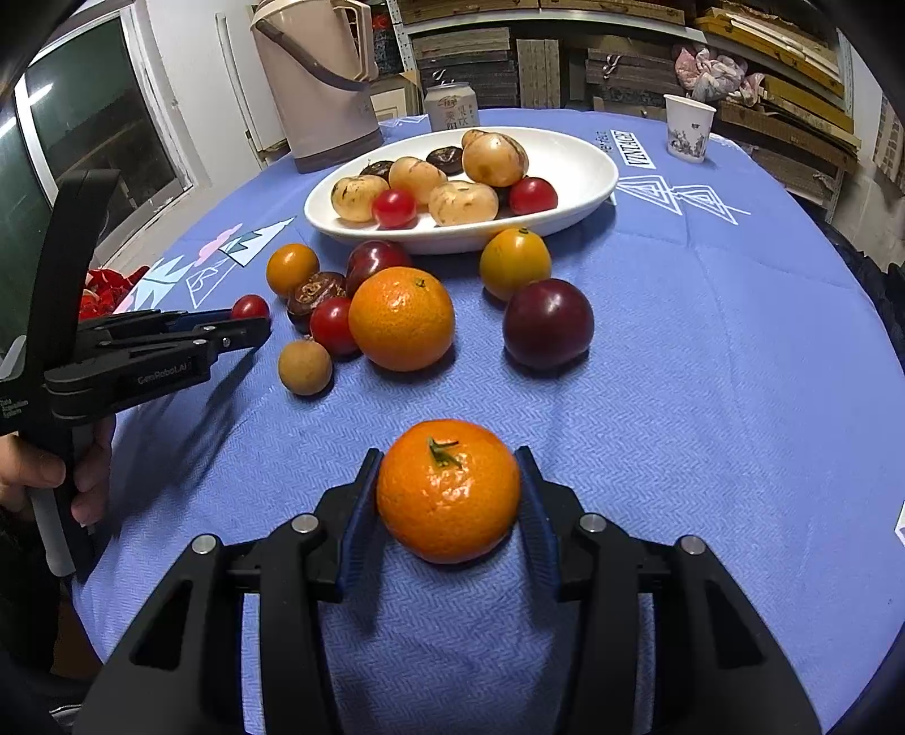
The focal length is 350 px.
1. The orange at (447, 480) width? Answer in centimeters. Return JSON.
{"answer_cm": 4.2}
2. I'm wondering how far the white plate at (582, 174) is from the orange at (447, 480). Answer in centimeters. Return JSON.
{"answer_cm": 28.0}
